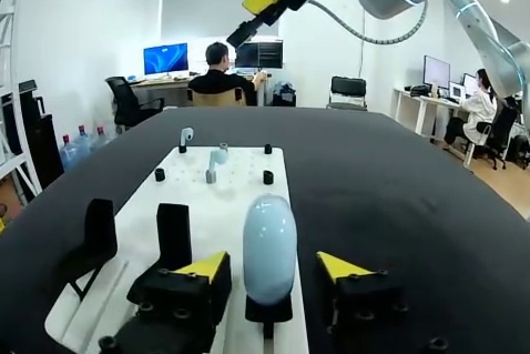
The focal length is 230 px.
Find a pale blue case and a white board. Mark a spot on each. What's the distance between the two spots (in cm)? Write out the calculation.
Pale blue case: pixel (271, 241), depth ≈ 8.8 cm
White board: pixel (240, 186), depth ≈ 23.6 cm
Difference in the image plane ≈ 3.3 cm
Depth difference = 23.6 - 8.8 = 14.8 cm
Total distance = sqrt(difference in the image plane^2 + depth difference^2) = sqrt(3.3^2 + 14.8^2) = 15.2 cm
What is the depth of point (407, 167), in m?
0.31
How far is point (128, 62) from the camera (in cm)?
224.5
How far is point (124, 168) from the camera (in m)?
0.28
